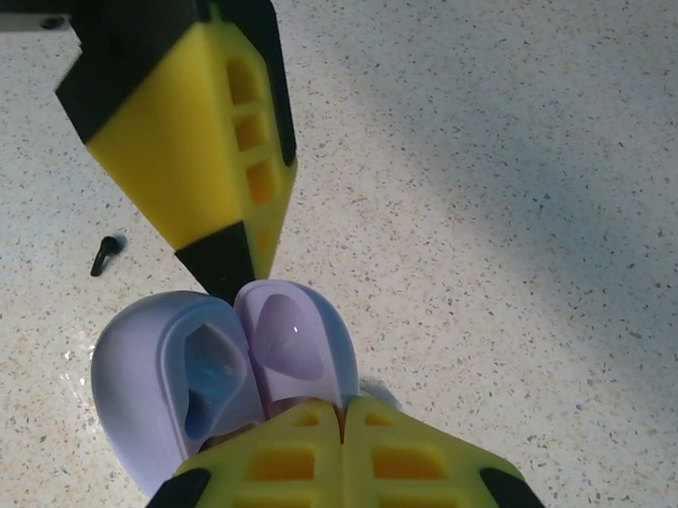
Q1. How far does the spot at (115, 288) lie from the point of view of this shot?
(A) 15.6 cm
(B) 32.4 cm
(C) 22.5 cm
A1. B

Q2. How far does the spot at (400, 165) lie from the point of view of this shot?
(A) 18.4 cm
(B) 10.3 cm
(C) 59.4 cm
(D) 33.1 cm
A2. D

Q3. How far does the spot at (61, 447) lie from the point of view of this shot?
(A) 56.2 cm
(B) 29.5 cm
A3. B

Q4. How far does the spot at (355, 9) lie from the point of view of this shot?
(A) 69.3 cm
(B) 37.7 cm
(C) 11.2 cm
(D) 20.5 cm
A4. B

Q5. How far does the spot at (183, 163) lie from the point of view of this shot?
(A) 5.4 cm
(B) 1.7 cm
(C) 3.1 cm
(D) 9.6 cm
A5. D

Q6. How far does the spot at (313, 26) lie from the point of view of this shot?
(A) 8.0 cm
(B) 37.6 cm
(C) 17.3 cm
A6. B

Q7. What's the camera's distance to the spot at (178, 359)?
(A) 7.3 cm
(B) 4.7 cm
A7. A

Q8. What's the distance between the spot at (115, 288) and the spot at (183, 163)?
(A) 49.7 cm
(B) 26.8 cm
A8. B

